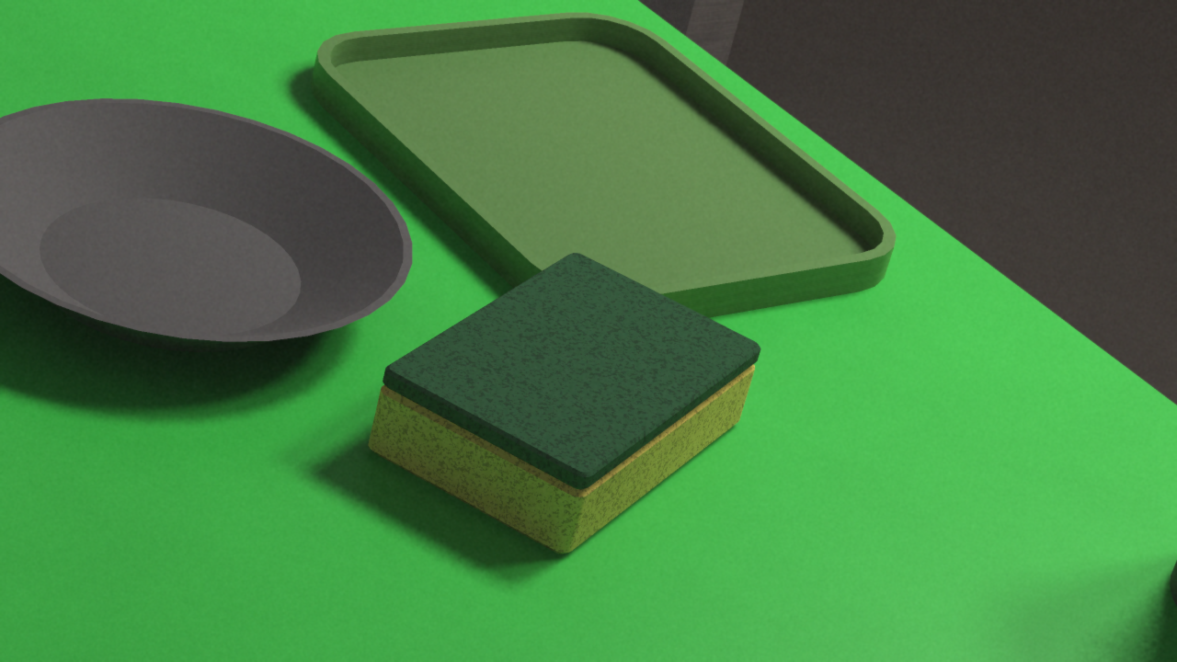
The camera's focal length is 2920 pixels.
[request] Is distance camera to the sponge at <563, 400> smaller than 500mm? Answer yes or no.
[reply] No.
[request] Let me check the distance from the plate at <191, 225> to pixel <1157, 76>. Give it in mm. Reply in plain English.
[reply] Just about 2048mm.
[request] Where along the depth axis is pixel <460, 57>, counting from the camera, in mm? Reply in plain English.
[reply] Around 1102mm.
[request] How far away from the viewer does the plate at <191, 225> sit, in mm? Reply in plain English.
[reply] Maybe 947mm.
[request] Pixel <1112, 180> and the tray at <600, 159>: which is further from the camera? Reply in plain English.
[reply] Pixel <1112, 180> is further.
